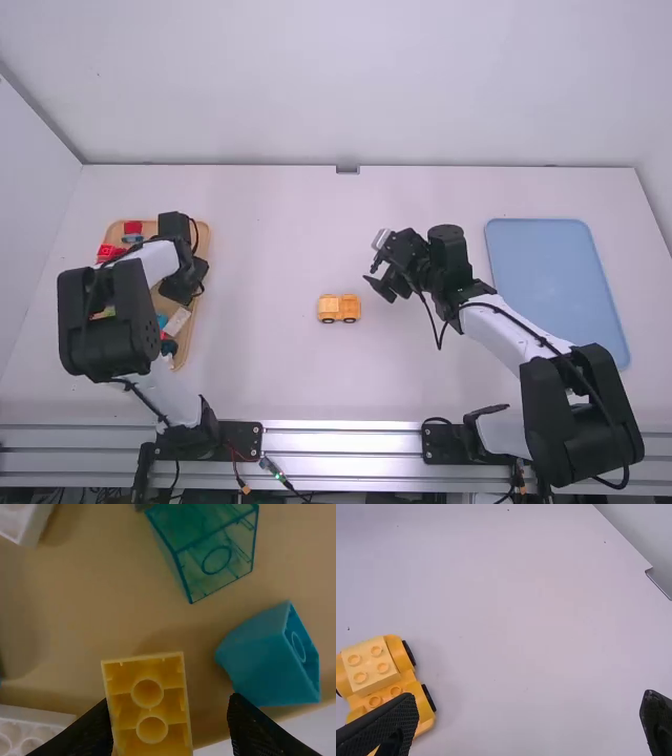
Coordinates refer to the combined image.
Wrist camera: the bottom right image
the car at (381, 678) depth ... 18.0 cm
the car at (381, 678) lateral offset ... Left by 11.5 cm
